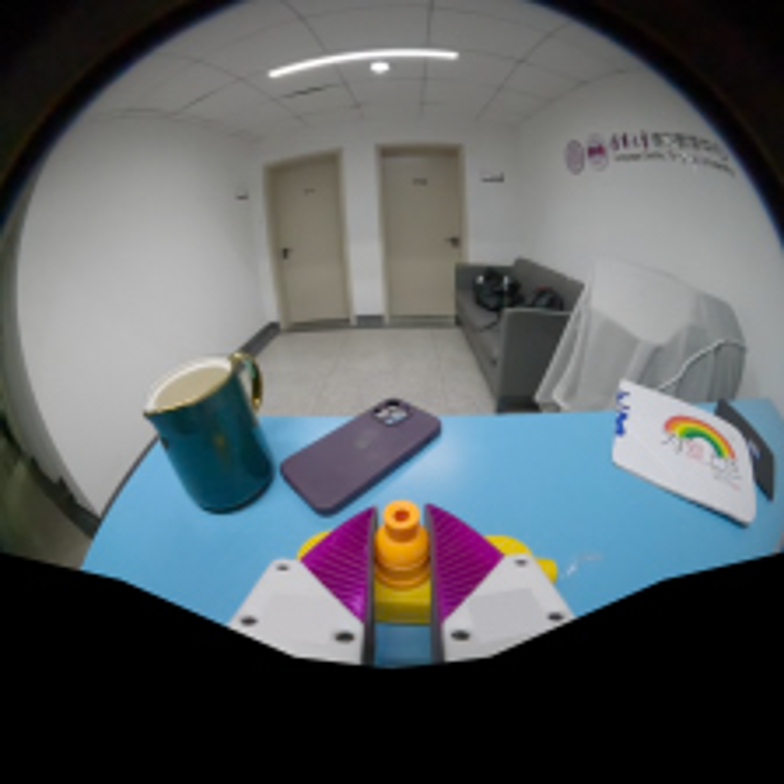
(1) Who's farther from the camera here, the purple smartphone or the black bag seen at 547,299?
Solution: the black bag
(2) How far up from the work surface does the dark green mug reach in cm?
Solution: approx. 11 centimetres
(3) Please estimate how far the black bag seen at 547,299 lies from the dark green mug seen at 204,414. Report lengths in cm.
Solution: approx. 215 centimetres
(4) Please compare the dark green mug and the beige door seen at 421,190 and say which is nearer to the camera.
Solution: the dark green mug
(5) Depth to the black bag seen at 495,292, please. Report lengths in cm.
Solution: approx. 235 centimetres
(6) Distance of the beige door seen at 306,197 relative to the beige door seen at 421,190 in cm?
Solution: approx. 127 centimetres
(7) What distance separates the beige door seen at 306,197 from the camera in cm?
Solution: approx. 280 centimetres
